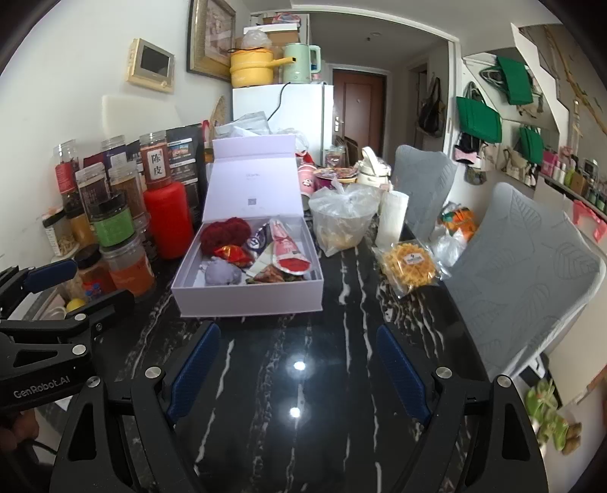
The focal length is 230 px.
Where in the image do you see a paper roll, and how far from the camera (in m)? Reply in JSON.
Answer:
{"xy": [393, 218], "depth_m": 0.449}

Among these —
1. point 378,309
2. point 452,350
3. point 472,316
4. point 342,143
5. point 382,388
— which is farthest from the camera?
point 342,143

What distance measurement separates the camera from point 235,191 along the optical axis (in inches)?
20.27

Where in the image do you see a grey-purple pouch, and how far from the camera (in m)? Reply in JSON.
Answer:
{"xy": [222, 273], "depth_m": 0.372}

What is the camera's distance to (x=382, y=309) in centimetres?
34.6

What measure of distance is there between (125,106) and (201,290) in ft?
1.87

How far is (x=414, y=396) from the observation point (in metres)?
0.07

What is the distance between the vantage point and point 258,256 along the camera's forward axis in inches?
16.99

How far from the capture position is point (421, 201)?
2.276 feet

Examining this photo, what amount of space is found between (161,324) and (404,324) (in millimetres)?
375

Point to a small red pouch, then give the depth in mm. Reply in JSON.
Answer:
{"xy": [231, 253], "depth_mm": 407}

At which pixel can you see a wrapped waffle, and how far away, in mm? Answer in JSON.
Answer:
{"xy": [410, 266], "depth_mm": 360}

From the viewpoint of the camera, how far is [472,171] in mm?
1525

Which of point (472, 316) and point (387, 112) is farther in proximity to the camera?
point (387, 112)

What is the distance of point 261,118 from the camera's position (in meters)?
0.65

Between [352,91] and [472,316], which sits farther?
[352,91]

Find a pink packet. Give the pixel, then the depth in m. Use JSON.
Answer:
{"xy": [286, 250], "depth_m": 0.377}

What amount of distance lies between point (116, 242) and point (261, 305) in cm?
25.8

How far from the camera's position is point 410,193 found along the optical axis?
0.78 meters

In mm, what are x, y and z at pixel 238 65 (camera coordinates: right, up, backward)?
(-293, 944, -818)

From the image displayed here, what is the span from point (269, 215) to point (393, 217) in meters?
0.26

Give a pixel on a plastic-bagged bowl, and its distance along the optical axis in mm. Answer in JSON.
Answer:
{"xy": [342, 220], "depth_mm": 436}

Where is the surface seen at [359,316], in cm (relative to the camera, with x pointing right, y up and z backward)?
(9.1, -8.6, -33.8)
